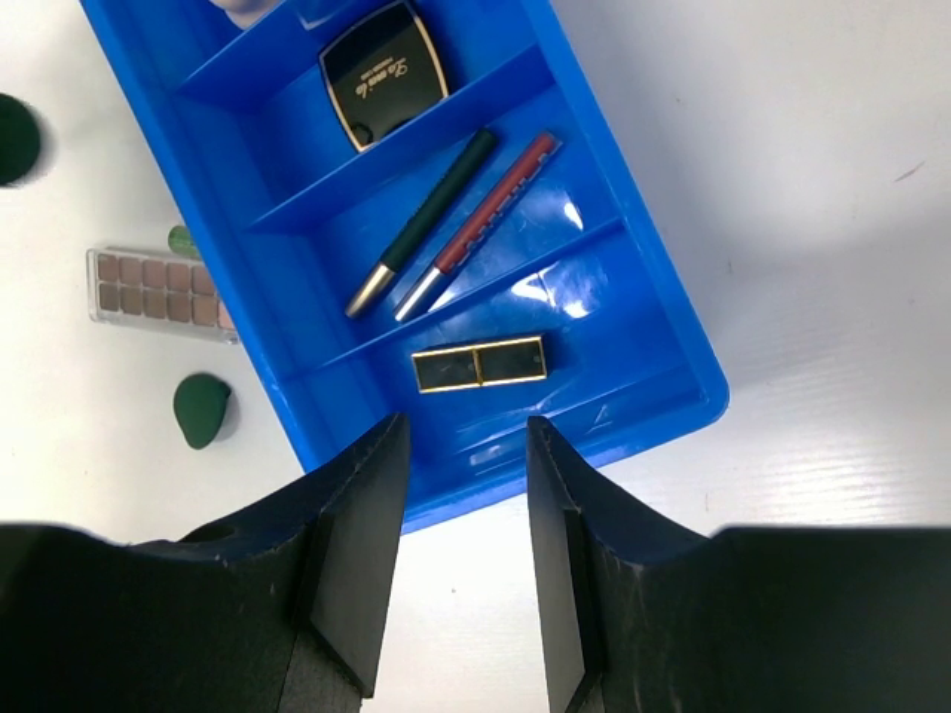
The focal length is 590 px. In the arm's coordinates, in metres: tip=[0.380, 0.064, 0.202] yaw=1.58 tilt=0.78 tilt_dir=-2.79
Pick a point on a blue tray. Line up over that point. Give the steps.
Blue tray: pixel (624, 320)
Going straight down, the gripper lands at: (584, 341)
Offset right in the image ≈ 0.021 m
Offset up in the image ≈ 0.013 m
Image right, in the arm's axes = (cos(yaw), sin(yaw)) = (cos(1.58), sin(1.58)) = (-0.009, 1.000)
Image up, in the arm's axes = (-sin(yaw), cos(yaw)) = (-1.000, -0.009)
Move = offset right × image right + offset up × image up = 0.021 × (-0.009, 1.000) + 0.013 × (-1.000, -0.009) = (-0.013, 0.021) m
Goal = tip + move = (0.380, 0.064) + (-0.013, 0.021) = (0.367, 0.085) m
Length of the move = √((-0.013)² + 0.021²) = 0.025 m
Already lined up (within 0.02 m)? 0.025 ≥ 0.02, so no
